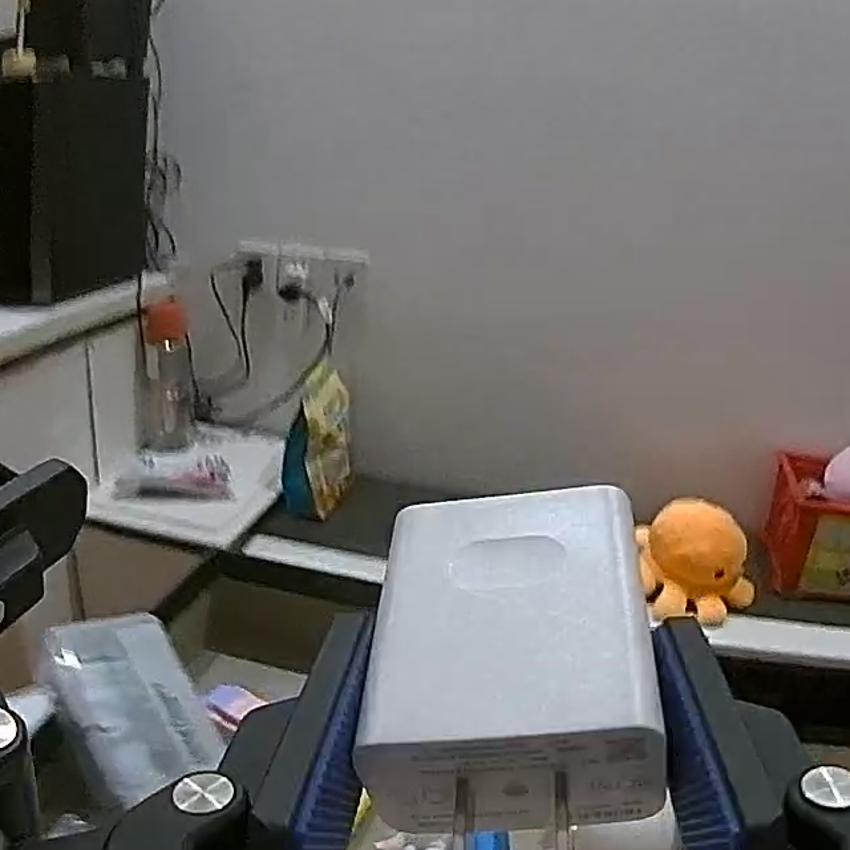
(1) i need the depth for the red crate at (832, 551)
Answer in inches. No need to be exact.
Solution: 45
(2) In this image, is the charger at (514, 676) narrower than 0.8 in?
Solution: nope
